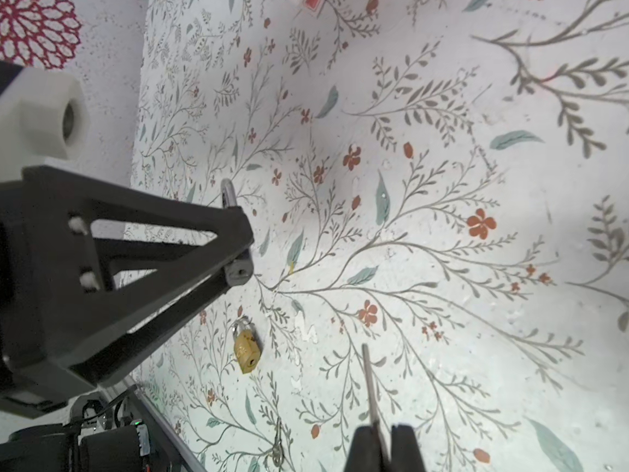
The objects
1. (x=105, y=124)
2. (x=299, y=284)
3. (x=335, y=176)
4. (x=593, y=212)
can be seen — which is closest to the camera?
(x=593, y=212)

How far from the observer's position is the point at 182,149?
1.655 feet

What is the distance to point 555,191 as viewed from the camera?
0.138 m

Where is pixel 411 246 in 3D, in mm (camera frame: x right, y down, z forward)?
(55, 6, 198)

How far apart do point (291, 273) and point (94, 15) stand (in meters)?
0.684

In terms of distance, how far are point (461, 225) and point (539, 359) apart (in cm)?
6.7

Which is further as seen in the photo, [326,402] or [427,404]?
[326,402]

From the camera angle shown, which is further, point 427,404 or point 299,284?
point 299,284

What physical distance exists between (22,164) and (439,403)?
8.88 inches

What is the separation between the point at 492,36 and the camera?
0.167 metres

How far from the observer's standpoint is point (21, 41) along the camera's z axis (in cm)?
67.9

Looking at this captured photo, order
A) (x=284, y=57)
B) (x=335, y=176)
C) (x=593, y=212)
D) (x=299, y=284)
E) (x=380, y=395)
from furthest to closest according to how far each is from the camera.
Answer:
(x=284, y=57), (x=299, y=284), (x=335, y=176), (x=380, y=395), (x=593, y=212)

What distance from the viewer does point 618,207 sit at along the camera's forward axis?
11.9 centimetres

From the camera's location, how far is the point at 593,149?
0.417ft

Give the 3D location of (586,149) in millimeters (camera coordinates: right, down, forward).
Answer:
(109, -33, 129)

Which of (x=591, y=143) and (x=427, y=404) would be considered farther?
(x=427, y=404)

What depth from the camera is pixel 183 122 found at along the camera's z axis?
1.666 feet

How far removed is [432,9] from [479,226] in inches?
4.76

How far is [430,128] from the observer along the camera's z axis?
193 mm

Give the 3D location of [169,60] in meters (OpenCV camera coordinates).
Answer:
(-0.197, -0.232, 0.573)

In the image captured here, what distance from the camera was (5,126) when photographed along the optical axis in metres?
0.186

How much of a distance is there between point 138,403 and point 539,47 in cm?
59.6

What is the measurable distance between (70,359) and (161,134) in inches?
19.18
